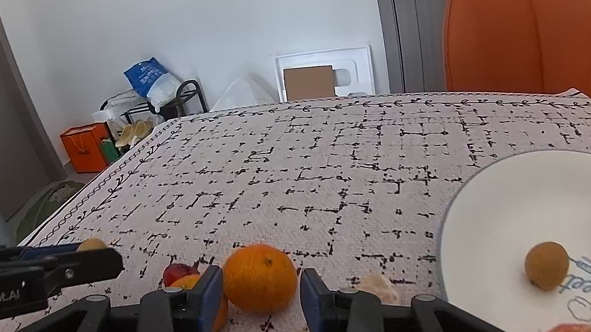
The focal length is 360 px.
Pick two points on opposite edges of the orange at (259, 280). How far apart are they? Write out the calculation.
True span ~ 3.9 cm
Edges: (258, 244), (261, 314)
Apparent span = sqrt((261 - 258)**2 + (314 - 244)**2) = 70 px
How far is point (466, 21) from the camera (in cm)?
49.2
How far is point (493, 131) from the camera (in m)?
0.282
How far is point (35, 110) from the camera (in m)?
2.262
